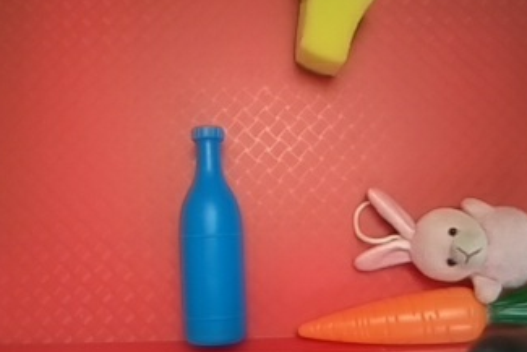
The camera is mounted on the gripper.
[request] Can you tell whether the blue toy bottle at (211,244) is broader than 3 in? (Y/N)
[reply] N
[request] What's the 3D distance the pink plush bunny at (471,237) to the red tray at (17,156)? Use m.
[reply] around 0.252 m
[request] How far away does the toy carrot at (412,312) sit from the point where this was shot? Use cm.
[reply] around 28.1 cm
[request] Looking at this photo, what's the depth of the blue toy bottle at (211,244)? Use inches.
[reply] around 10.9 in
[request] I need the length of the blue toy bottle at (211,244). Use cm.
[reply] around 11.5 cm
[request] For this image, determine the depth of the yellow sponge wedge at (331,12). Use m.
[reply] around 0.292 m
